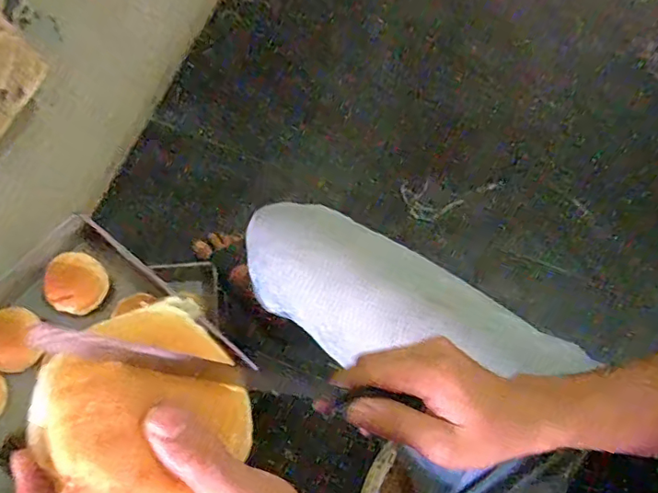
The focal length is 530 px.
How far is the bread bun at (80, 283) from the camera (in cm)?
85.8
